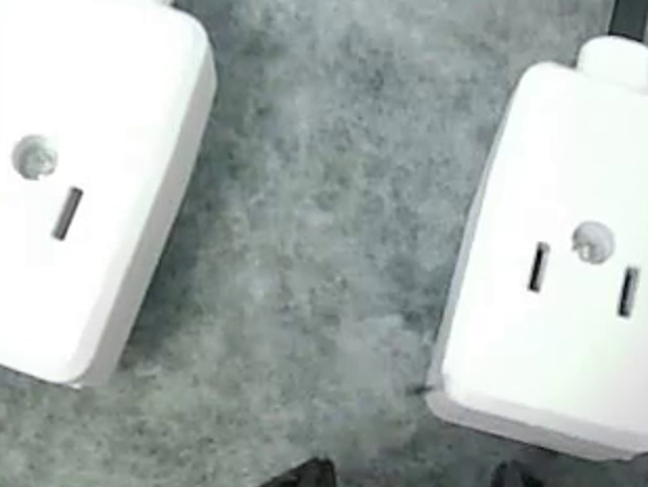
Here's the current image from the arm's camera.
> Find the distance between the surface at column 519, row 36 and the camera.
~15.2 centimetres
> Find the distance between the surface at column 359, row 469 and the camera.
~13.7 centimetres
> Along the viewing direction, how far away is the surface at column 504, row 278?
~12.2 centimetres
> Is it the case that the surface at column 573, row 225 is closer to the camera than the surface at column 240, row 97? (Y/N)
Y
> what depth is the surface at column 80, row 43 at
~12.9 centimetres
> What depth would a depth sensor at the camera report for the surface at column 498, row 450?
~13.8 centimetres
